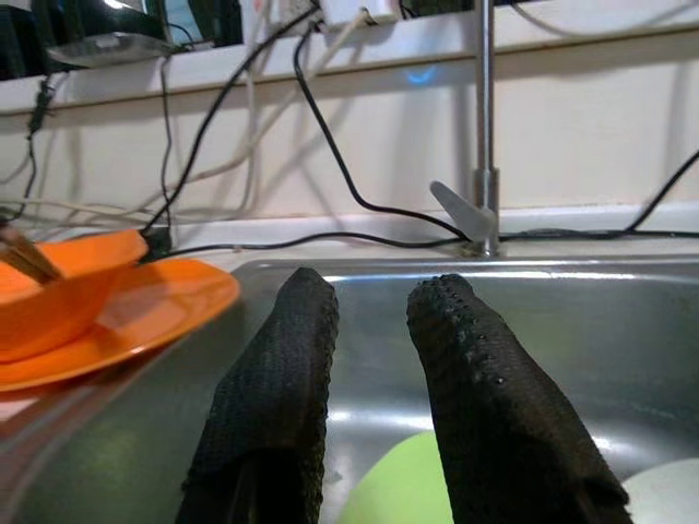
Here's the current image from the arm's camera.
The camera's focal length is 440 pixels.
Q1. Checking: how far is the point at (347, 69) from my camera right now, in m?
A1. About 0.469 meters.

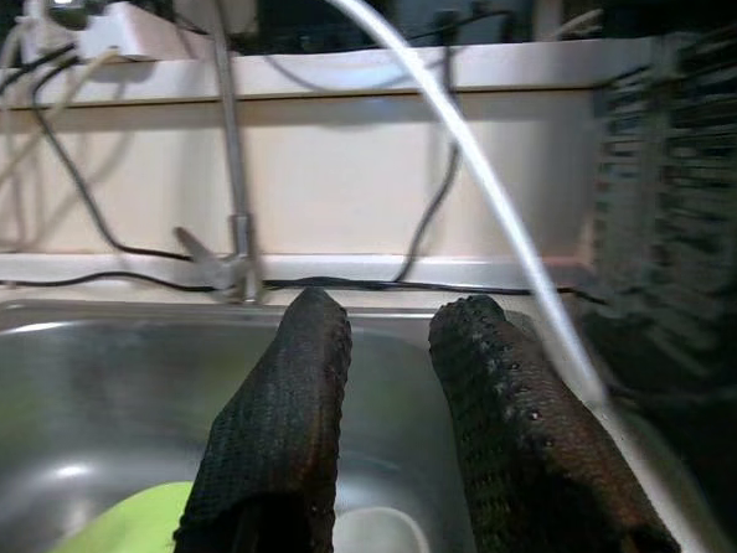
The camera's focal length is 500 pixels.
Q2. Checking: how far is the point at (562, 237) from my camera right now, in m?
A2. About 0.495 meters.

